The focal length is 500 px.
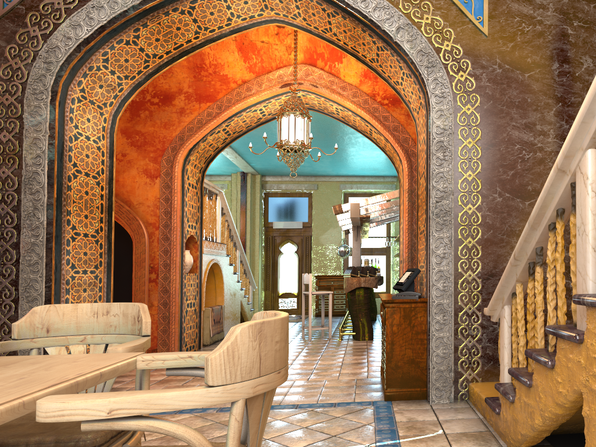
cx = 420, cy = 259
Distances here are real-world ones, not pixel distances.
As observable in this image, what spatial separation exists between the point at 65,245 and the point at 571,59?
547 cm

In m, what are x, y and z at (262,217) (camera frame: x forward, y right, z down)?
(15.71, -4.93, -1.32)

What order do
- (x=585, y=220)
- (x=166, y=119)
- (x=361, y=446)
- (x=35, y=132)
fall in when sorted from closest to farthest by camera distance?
1. (x=585, y=220)
2. (x=361, y=446)
3. (x=35, y=132)
4. (x=166, y=119)

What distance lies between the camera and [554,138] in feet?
17.2

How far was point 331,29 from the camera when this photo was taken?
18.7 ft

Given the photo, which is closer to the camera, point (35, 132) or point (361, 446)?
point (361, 446)

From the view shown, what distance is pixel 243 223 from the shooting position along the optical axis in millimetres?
14954

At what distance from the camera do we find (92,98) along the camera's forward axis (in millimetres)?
5260

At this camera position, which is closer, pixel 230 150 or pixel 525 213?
pixel 525 213

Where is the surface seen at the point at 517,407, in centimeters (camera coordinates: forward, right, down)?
(346, 71, 103)

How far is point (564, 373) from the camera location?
2.65 metres

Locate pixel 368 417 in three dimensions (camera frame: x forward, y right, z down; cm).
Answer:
(451, -42, 144)

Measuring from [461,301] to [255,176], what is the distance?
39.3 ft

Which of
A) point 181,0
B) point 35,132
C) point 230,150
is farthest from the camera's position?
point 230,150

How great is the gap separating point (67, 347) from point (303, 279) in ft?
17.9

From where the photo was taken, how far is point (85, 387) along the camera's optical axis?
1544 millimetres

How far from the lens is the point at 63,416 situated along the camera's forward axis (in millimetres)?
1199

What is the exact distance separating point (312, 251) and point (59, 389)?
14591mm

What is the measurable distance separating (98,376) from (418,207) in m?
4.64

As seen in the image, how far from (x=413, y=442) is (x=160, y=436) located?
2.08 metres

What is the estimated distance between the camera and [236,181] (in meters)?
15.2

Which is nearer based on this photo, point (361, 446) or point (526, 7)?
point (361, 446)

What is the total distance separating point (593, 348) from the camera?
230 cm
